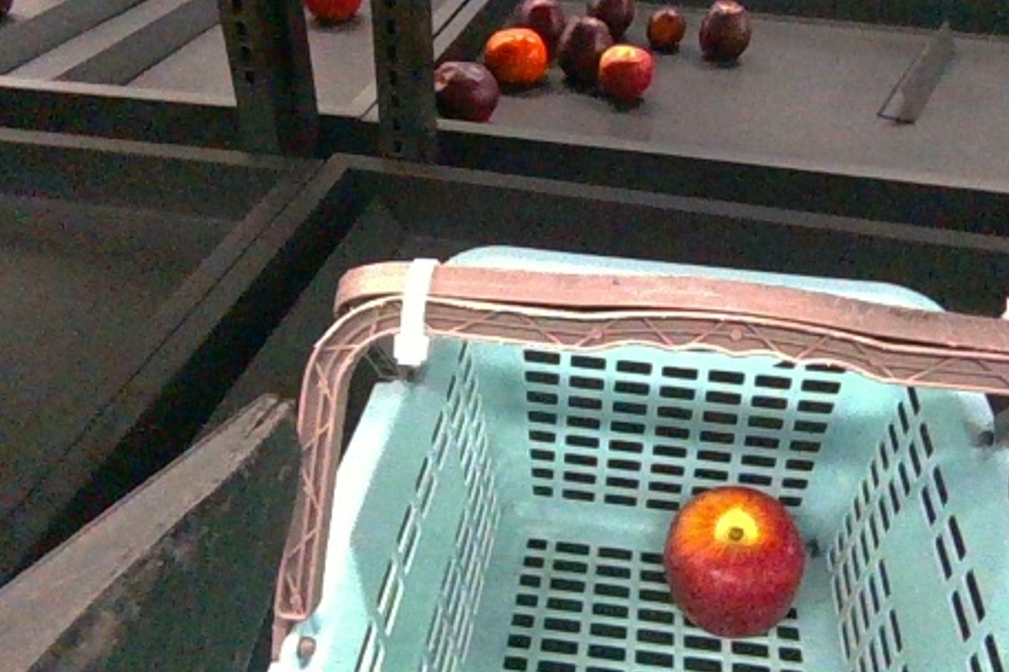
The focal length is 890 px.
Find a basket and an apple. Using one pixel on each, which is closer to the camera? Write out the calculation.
Basket: pixel (596, 432), depth ≈ 56.1 cm
Apple: pixel (733, 558), depth ≈ 50.3 cm
Depths: 50.3 < 56.1
Closer to the camera: apple
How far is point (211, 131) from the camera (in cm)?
101.7
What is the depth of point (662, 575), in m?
0.561
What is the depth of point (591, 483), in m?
0.583
